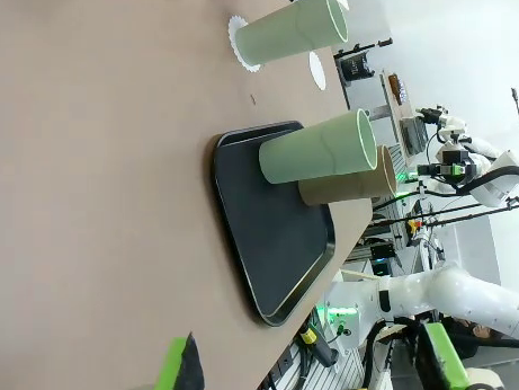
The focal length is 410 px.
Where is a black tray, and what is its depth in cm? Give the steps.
Location: (282, 238)
Endpoints: (248, 130), (302, 297)
Apparent span = sqrt((302 - 248)^2 + (297 - 130)^2) = 176 px
True span ≈ 26.2 cm
Depth = focal length * true span / apparent span = 410 * 26.2 / 176 = 61.0 cm
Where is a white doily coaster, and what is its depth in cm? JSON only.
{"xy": [236, 23], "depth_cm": 60.6}
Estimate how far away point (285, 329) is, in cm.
56.7
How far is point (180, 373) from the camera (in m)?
0.112
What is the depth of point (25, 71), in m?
0.252
